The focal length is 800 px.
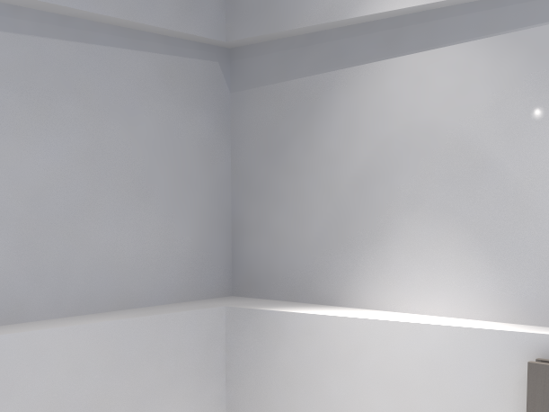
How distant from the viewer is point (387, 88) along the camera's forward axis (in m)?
3.03

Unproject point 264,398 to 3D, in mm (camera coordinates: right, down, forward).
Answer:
(-39, 753, 3089)

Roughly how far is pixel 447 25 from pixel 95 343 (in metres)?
1.67

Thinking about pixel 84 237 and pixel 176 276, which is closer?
pixel 84 237

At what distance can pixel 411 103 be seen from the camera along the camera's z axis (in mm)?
2960

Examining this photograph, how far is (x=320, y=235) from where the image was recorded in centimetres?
323

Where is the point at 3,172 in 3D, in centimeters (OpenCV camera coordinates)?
(-93, -12, 269)

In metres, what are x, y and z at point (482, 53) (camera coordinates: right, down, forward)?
(0.71, -0.52, 2.78)

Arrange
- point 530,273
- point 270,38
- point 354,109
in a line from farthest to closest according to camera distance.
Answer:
1. point 270,38
2. point 354,109
3. point 530,273

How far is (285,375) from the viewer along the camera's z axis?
9.96ft

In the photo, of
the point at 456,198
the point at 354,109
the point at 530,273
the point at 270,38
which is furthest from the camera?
the point at 270,38

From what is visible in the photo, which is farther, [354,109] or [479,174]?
[354,109]

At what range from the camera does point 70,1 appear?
9.13ft

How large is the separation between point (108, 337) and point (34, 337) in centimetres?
29

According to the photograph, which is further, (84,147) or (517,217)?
(84,147)

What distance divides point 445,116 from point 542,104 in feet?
1.14

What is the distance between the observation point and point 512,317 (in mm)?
2709

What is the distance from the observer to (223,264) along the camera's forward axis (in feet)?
11.5

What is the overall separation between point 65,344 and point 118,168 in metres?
0.75

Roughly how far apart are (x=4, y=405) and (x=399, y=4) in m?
1.92

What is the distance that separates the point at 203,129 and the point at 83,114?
63 centimetres

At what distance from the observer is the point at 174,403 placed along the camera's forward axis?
3.00 metres

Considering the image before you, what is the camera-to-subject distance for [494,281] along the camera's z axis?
2749mm
